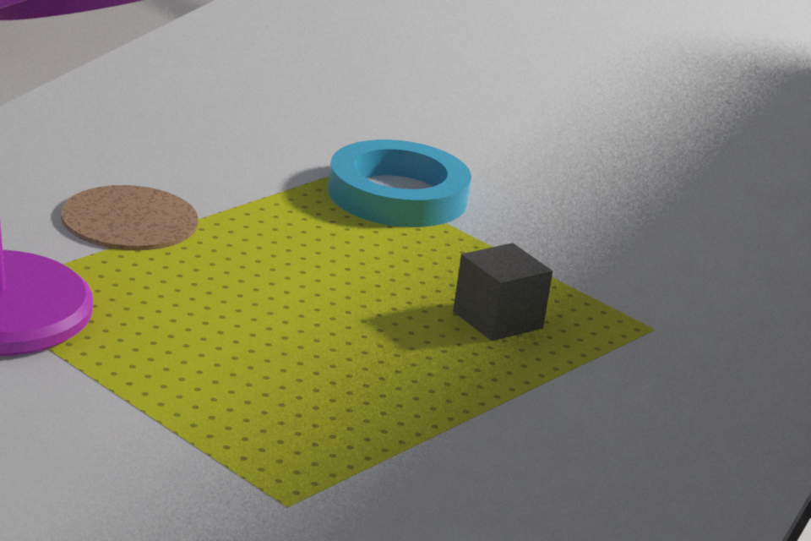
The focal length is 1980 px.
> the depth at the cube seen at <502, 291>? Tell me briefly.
The cube seen at <502, 291> sits 1.40 m from the camera.
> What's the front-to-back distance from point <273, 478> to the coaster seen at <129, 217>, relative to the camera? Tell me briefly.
The front-to-back separation from point <273, 478> back to the coaster seen at <129, 217> is 0.29 m.
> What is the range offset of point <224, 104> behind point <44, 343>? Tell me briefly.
With point <44, 343> set to zero depth, point <224, 104> sits at 0.42 m.
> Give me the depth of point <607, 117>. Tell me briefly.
The z-distance from the camera to point <607, 117> is 1.81 m.
